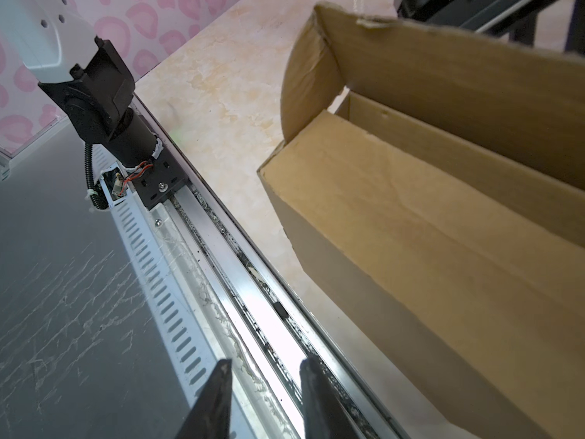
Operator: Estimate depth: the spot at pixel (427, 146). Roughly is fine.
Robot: 12cm
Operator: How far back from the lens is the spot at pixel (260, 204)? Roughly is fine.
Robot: 31cm
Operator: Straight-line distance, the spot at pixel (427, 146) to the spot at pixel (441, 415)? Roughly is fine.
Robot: 18cm
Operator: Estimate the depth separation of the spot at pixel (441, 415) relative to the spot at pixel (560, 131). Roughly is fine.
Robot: 11cm
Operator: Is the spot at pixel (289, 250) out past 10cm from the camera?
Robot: yes
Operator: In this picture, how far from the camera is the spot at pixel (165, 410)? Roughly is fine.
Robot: 23cm
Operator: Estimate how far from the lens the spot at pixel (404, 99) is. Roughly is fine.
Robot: 12cm
